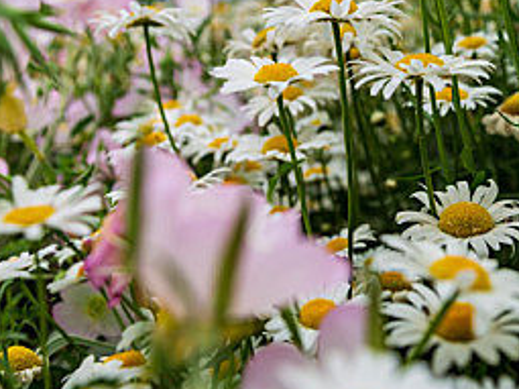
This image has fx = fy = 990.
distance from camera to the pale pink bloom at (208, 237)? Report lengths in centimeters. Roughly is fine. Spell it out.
twenty centimetres

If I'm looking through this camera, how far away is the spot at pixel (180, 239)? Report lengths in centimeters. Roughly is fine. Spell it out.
twenty centimetres

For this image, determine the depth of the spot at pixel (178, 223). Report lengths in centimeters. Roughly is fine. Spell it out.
twenty centimetres

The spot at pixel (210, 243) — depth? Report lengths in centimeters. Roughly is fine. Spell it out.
twenty centimetres

